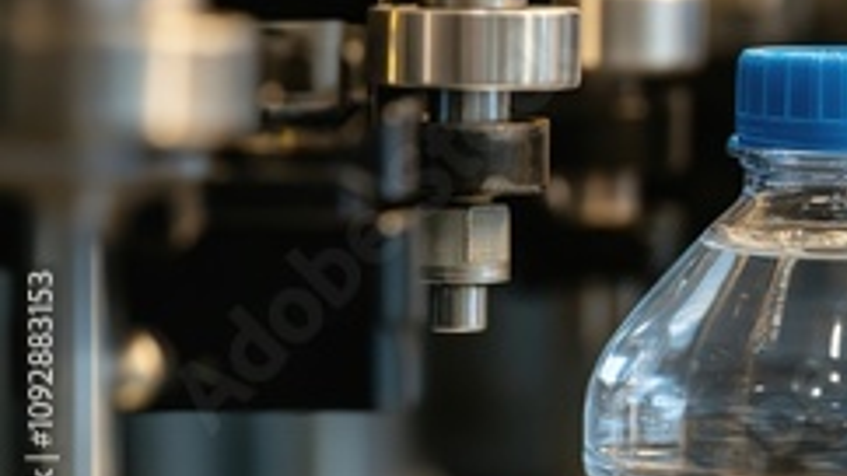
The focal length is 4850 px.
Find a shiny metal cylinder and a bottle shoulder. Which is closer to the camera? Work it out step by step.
Shiny metal cylinder: at (474, 40), depth ~ 71.1 cm
Bottle shoulder: at (831, 334), depth ~ 81.5 cm
Depths: 71.1 < 81.5
Closer: shiny metal cylinder
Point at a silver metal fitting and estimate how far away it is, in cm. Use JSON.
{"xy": [460, 106], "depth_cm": 71.8}
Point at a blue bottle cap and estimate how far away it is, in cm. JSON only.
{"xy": [834, 99], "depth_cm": 74.1}
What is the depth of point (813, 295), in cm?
82.0
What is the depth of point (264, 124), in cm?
72.4
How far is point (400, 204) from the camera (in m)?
0.72
